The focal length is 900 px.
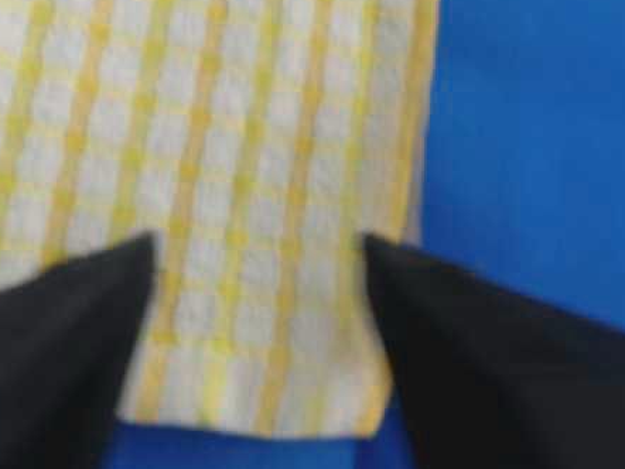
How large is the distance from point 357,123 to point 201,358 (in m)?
0.070

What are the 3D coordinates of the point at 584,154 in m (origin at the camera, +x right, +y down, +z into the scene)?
(0.074, -0.022, 0.248)

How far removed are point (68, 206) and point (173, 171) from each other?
1.01 inches

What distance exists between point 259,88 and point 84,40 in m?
0.043

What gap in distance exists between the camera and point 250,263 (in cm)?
20.7

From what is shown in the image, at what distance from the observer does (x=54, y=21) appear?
7.99 inches

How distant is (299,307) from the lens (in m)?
0.207

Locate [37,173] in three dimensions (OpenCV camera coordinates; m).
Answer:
(-0.060, -0.014, 0.195)

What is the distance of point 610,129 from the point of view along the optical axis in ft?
0.829

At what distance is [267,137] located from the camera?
21.6cm

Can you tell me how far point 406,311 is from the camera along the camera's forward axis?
129 millimetres

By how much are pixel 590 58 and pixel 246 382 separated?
5.33 inches

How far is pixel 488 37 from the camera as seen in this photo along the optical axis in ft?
0.805

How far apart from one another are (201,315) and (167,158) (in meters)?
0.037

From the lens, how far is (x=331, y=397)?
204mm

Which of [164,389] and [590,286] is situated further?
[590,286]

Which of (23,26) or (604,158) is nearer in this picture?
(23,26)

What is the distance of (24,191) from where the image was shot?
193 mm

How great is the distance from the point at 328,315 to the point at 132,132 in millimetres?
62

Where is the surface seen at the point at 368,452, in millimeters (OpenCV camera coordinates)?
(13, 51, 212)
